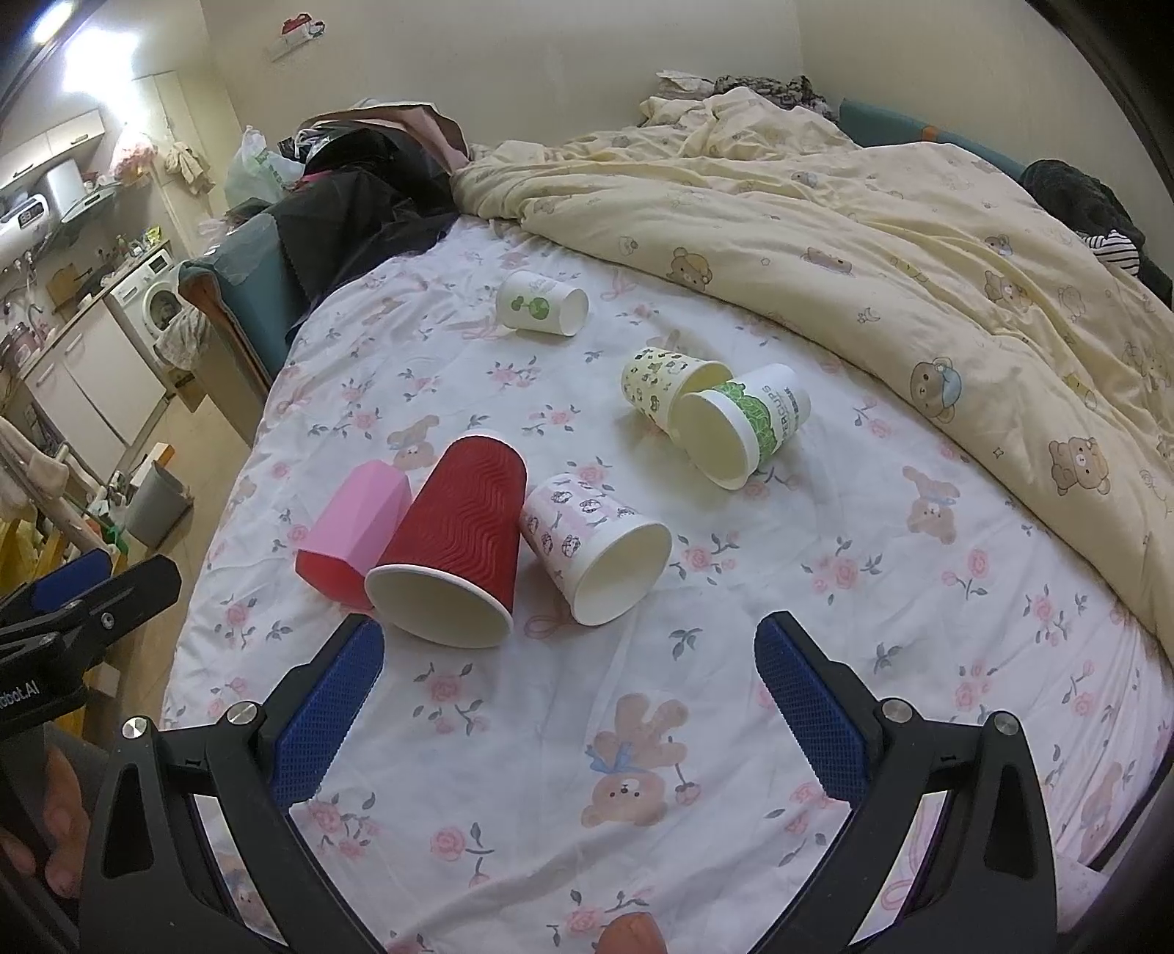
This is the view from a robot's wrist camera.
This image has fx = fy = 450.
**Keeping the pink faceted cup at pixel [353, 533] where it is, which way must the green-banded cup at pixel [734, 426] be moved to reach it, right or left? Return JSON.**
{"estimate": "left"}

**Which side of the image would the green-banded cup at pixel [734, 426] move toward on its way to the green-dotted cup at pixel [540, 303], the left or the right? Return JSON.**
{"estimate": "left"}

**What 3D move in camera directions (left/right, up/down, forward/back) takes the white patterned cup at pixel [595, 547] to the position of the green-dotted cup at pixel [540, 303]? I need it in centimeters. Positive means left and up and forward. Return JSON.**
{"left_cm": 4.2, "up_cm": 21.6, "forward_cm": 20.9}

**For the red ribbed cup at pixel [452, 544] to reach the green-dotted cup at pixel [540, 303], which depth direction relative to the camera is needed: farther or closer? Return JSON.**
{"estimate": "farther"}

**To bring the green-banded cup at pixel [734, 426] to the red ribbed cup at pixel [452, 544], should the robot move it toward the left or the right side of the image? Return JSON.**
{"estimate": "left"}

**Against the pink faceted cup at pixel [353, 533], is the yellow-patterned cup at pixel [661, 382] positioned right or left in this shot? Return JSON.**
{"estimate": "right"}

